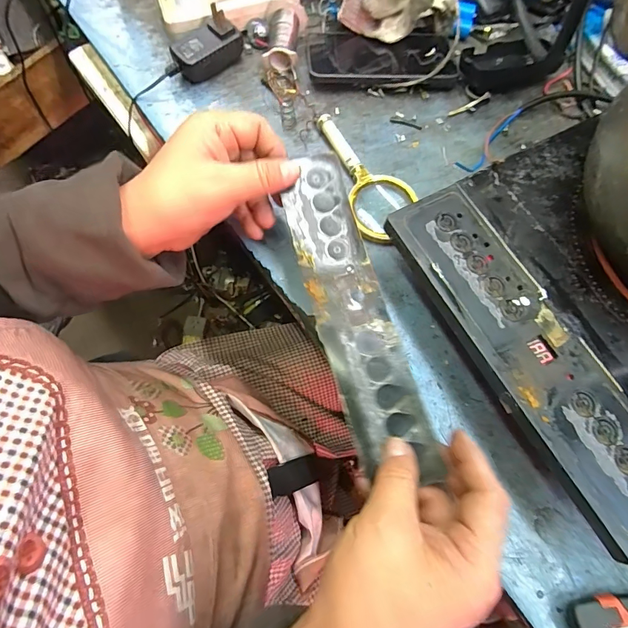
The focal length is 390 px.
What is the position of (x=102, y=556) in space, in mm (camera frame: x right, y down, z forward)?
(-114, 131, 213)

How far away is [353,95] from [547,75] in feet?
0.721

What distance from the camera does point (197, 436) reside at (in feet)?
1.114

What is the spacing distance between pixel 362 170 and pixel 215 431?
0.282 metres

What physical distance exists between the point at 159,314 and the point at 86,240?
94.2cm

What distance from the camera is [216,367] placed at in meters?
0.526

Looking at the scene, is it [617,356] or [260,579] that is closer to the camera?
[617,356]

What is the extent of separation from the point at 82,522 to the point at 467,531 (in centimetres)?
21.0

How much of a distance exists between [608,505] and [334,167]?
0.306 m

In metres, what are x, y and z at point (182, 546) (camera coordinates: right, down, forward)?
(-0.089, 0.157, 0.267)

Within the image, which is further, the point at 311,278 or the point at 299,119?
the point at 299,119

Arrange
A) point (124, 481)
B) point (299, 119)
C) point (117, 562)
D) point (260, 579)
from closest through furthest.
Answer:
point (117, 562) < point (124, 481) < point (260, 579) < point (299, 119)

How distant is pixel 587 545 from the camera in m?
0.292

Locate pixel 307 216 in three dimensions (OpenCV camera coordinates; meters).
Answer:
(-0.005, -0.079, 0.317)

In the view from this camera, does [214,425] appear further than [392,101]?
No

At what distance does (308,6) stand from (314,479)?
0.565m

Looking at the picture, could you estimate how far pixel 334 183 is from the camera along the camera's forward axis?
327 mm

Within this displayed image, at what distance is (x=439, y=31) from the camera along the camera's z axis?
1.494ft

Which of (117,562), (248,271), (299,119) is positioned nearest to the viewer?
(117,562)

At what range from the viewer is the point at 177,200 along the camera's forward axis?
0.279 m

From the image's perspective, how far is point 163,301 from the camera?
1181 mm

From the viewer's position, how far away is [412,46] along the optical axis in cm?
47.1

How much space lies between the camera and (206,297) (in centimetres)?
112.9
